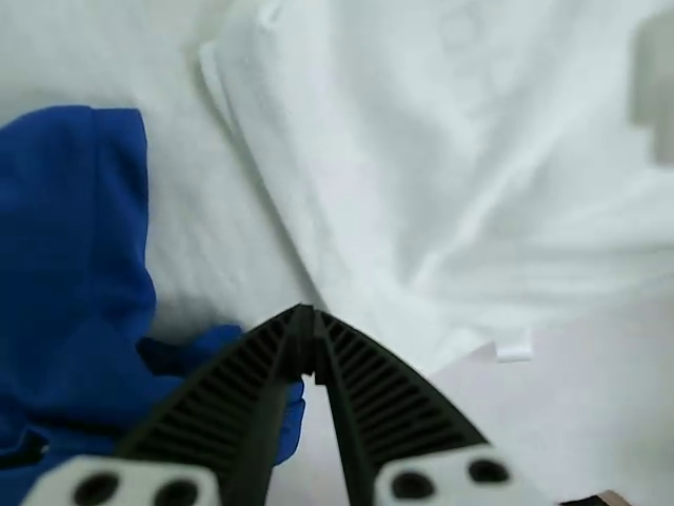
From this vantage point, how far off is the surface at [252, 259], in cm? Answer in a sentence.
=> The surface at [252, 259] sits 18.0 centimetres from the camera.
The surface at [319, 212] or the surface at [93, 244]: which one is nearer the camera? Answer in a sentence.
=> In this photo, of the surface at [319, 212] and the surface at [93, 244], the one closer to the camera is the surface at [93, 244].
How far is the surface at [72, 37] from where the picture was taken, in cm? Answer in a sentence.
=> The z-distance from the camera to the surface at [72, 37] is 15.0 centimetres.
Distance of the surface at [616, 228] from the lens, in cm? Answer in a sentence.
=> The camera's distance to the surface at [616, 228] comes out to 17.4 centimetres.
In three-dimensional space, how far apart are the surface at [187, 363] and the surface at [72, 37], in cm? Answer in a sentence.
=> The surface at [187, 363] and the surface at [72, 37] are 11.2 centimetres apart.
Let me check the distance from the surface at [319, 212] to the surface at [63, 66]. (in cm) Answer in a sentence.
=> Between the surface at [319, 212] and the surface at [63, 66], the distance is 9.5 centimetres.
